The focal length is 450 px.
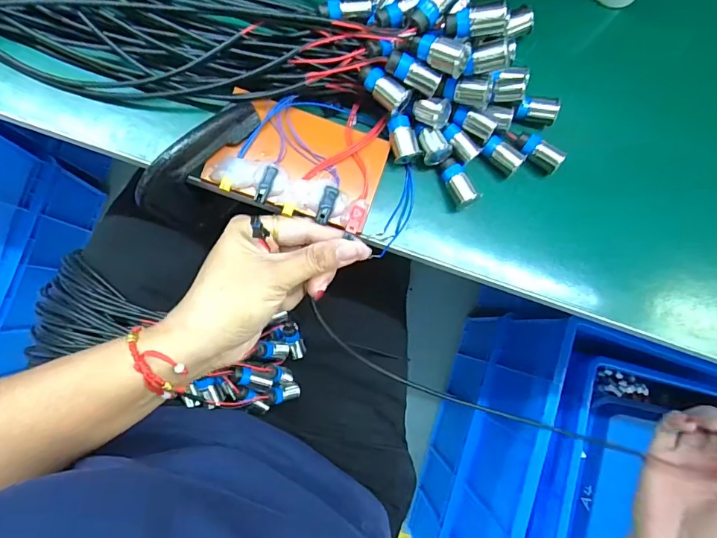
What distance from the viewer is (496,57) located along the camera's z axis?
28.3 centimetres

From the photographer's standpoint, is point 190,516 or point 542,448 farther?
point 542,448

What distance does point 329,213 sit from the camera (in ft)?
1.010

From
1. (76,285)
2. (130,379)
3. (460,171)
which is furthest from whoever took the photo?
(76,285)

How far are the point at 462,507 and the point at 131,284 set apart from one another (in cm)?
67.3

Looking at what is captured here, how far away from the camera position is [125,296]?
42.1 centimetres

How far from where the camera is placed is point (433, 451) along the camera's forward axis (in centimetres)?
100.7

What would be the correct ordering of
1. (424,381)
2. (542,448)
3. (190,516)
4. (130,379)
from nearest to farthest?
(190,516), (130,379), (542,448), (424,381)

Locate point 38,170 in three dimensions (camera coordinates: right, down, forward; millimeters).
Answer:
(-550, -170, 773)

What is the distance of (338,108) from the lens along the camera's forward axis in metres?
0.322

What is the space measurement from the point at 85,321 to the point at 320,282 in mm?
245

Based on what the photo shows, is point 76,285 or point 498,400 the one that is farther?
point 498,400

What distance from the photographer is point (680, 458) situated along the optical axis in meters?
0.368

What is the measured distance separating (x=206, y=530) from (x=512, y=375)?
657 millimetres

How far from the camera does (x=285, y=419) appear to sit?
1.418 ft

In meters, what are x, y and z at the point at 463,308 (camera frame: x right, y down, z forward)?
(0.252, 0.093, 1.075)

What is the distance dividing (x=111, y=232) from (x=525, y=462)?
60.2cm

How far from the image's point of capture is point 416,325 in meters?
1.087

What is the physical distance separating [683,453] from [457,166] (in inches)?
11.94

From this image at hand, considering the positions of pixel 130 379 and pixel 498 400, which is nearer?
pixel 130 379

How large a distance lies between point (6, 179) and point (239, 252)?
679 mm

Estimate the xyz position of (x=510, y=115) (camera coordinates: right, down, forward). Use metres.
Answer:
(0.108, -0.109, 0.320)

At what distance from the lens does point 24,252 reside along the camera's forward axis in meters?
0.795
